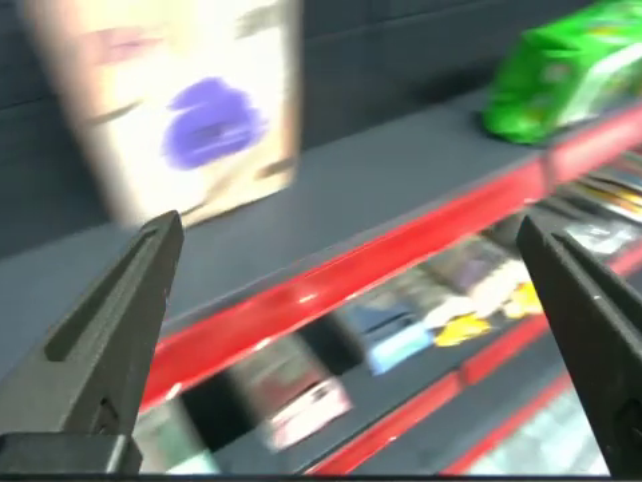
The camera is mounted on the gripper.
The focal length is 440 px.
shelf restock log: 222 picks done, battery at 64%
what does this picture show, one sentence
A gripper's view of dark shelves with red edging, stocked with various packaged goods and blurred throughout.
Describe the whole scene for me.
A blurry, tilted view of store-style shelving with dark grey shelves and red front edges. A pale package with a purple patch and a shiny green pack sit on the upper shelf, with assorted smaller packaged items on the shelf below. Two dark gripper fingers come in from the left and right edges.
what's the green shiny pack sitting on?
the dark grey top shelf
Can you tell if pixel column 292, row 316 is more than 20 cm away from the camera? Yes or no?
Yes
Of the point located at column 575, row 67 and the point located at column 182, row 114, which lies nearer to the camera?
The point located at column 182, row 114
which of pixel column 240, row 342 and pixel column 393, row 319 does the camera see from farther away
Pixel column 393, row 319
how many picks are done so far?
222 picks are done so far.
